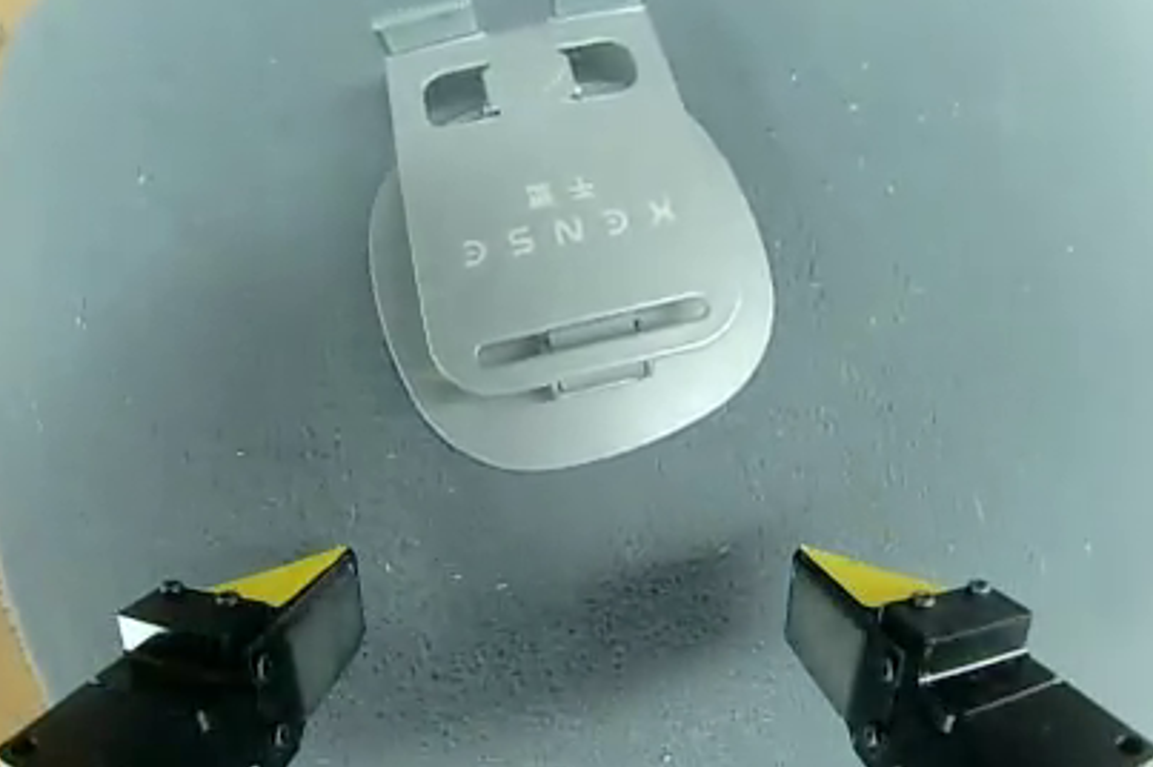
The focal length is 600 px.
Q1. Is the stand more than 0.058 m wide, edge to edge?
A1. Yes

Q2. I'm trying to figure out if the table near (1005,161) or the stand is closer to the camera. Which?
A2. The stand

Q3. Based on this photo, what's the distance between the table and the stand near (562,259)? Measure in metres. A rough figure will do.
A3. 0.14 m

